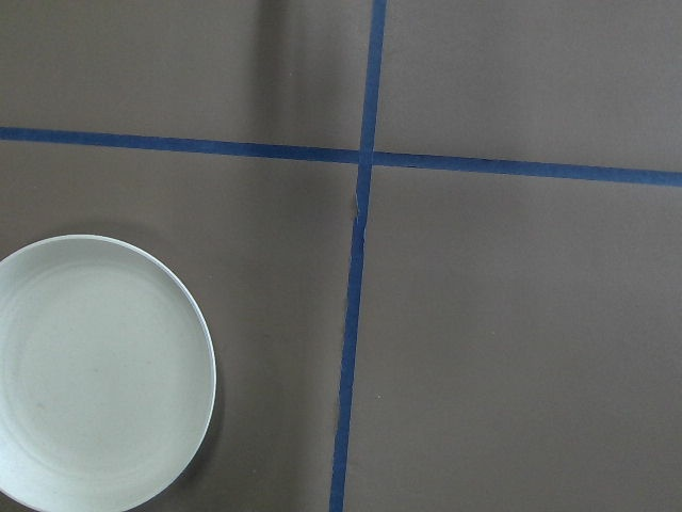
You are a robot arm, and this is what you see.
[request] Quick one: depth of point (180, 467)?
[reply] about 35.4 centimetres
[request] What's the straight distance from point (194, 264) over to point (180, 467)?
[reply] about 14.8 centimetres
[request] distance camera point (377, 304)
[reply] about 36.7 centimetres
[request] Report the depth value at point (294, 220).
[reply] about 37.2 centimetres
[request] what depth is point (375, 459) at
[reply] about 36.6 centimetres
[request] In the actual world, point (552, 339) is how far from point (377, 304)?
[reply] about 13.0 centimetres
